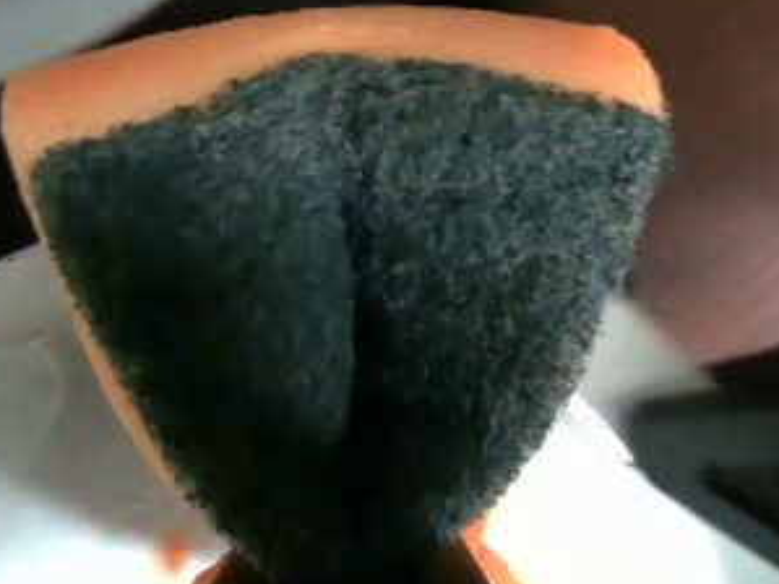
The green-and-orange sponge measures 47 mm across.
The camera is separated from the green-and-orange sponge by 67 mm.
